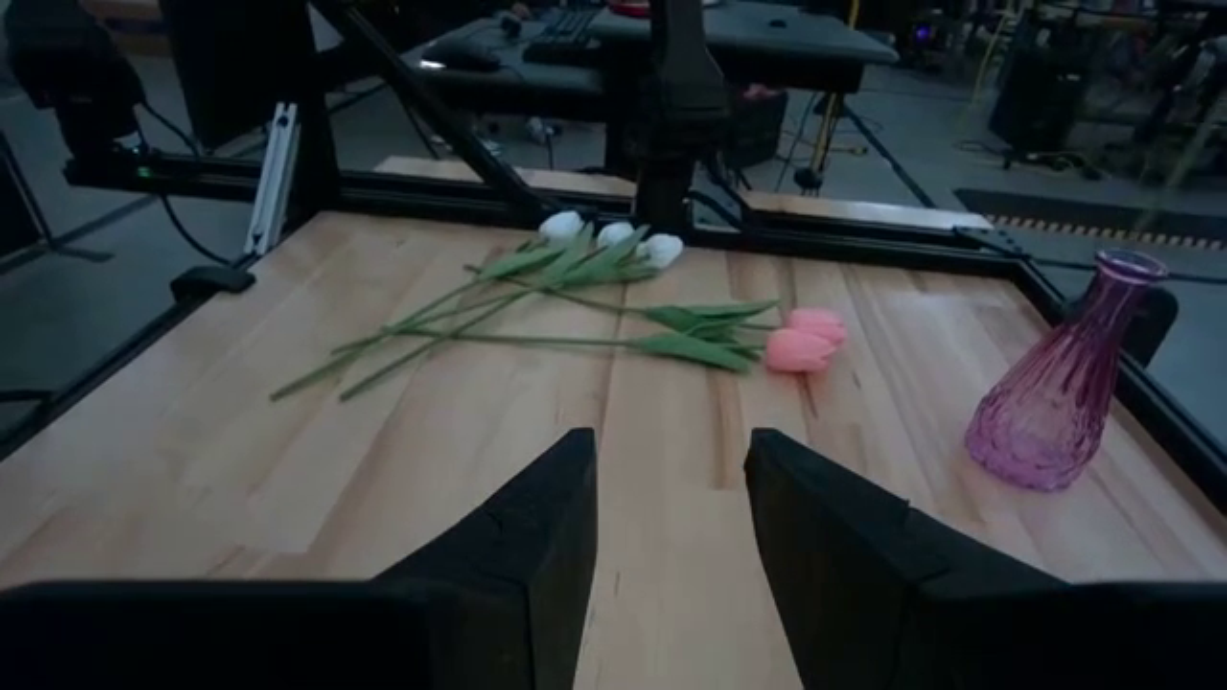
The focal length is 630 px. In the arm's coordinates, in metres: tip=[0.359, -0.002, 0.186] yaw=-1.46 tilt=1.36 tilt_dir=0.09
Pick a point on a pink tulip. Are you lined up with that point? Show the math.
Pink tulip: at (798, 351)
Where the gripper would land if lowered vertically: below the picture
Error right in the picture ~ 0.132 m
Error up in the picture ~ 0.304 m
Picture right, in the arm's axes = (cos(yaw), sin(yaw)) = (cos(-1.46), sin(-1.46)) = (0.111, -0.994)
Picture up, in the arm's axes = (-sin(yaw), cos(yaw)) = (0.994, 0.111)
Move = error right * picture right + error up * picture up = 0.132 * (0.111, -0.994) + 0.304 * (0.994, 0.111) = (0.317, -0.097) m
Goal = tip + move = (0.359, -0.002) + (0.317, -0.097) = (0.676, -0.099) m
Distance to move = sqrt(0.317**2 + (-0.097)**2) = 0.332 m
Lined up (within 0.02 m)? 0.332 >= 0.02, so no
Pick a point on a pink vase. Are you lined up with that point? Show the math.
Pink vase: at (1041, 413)
Where the gripper would land if lowered vertically: below the picture
Error right in the picture ~ 0.251 m
Error up in the picture ~ 0.207 m
Picture right, in the arm's axes = (cos(yaw), sin(yaw)) = (cos(-1.46), sin(-1.46)) = (0.111, -0.994)
Picture up, in the arm's axes = (-sin(yaw), cos(yaw)) = (0.994, 0.111)
Move = error right * picture right + error up * picture up = 0.251 * (0.111, -0.994) + 0.207 * (0.994, 0.111) = (0.234, -0.227) m
Goal = tip + move = (0.359, -0.002) + (0.234, -0.227) = (0.593, -0.229) m
Distance to move = sqrt(0.234**2 + (-0.227)**2) = 0.326 m
Lined up (within 0.02 m)? 0.326 >= 0.02, so no
